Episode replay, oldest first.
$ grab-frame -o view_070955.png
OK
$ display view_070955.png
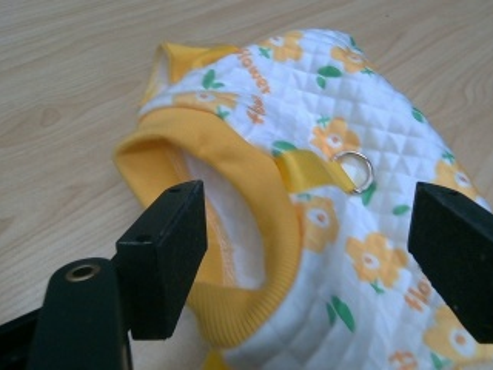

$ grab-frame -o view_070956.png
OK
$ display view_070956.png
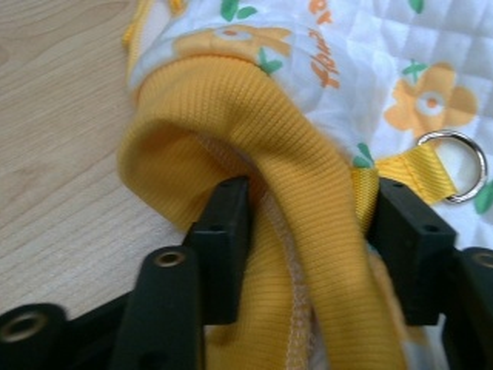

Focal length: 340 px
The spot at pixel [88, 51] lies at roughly 144 millimeters from the camera.
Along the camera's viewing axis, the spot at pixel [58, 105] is 135 millimeters out.
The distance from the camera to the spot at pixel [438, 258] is 67 millimeters.
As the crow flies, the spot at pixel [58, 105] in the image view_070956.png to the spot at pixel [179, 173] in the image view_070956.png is 77 millimeters.
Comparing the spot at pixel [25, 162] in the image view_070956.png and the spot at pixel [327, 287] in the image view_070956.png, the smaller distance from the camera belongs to the spot at pixel [327, 287] in the image view_070956.png.
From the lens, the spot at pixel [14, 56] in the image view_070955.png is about 243 millimeters away.
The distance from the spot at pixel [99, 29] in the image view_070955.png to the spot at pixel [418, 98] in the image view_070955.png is 237 millimeters.
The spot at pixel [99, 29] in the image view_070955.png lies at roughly 258 millimeters from the camera.
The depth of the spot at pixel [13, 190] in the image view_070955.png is 188 millimeters.
